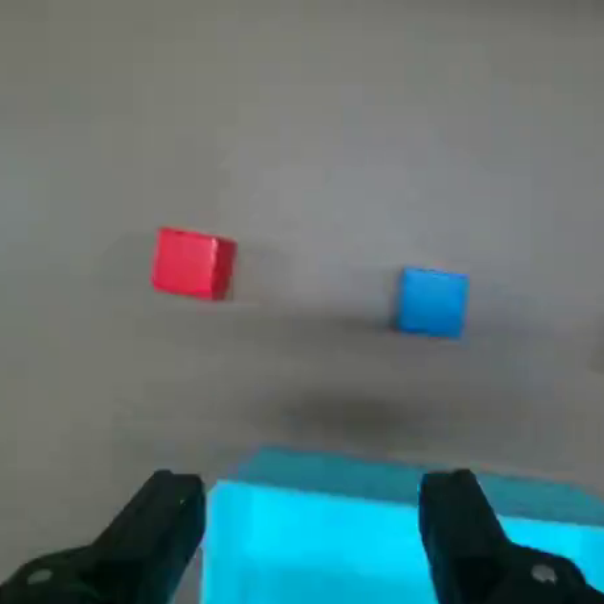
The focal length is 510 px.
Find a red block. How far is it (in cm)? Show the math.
Position in the image: (192, 262)
Endpoints: (156, 257), (231, 272)
Size in the image = sqrt((231 - 156)^2 + (272 - 257)^2) = 76 px
True size ≈ 6.0 cm
Depth = focal length * true size / size in the image = 510 * 6.0 / 76 = 40.3 cm
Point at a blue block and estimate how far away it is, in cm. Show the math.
Position in the image: (432, 295)
Endpoints: (399, 298), (464, 306)
Size in the image = sqrt((464 - 399)^2 + (306 - 298)^2) = 65 px
True size ≈ 5.0 cm
Depth = focal length * true size / size in the image = 510 * 5.0 / 65 = 39.2 cm
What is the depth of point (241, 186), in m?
0.43
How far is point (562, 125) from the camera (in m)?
0.42
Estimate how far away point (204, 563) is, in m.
0.37
